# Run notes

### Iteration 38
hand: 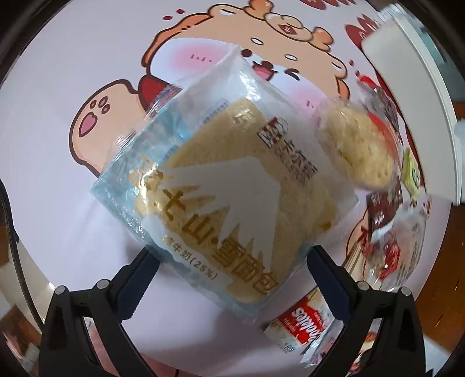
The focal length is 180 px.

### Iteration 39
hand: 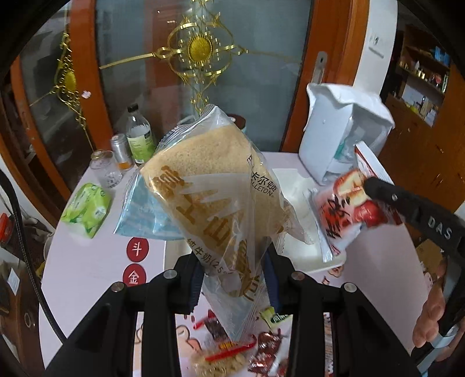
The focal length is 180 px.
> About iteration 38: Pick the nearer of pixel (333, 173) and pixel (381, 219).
pixel (333, 173)
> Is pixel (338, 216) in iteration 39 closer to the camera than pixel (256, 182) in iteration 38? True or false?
false
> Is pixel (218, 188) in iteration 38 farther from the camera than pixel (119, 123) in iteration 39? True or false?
false
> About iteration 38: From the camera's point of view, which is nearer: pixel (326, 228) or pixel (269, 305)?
pixel (326, 228)
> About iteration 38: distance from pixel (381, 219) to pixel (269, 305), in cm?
14.0 cm
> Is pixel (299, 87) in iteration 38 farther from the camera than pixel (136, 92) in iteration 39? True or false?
false
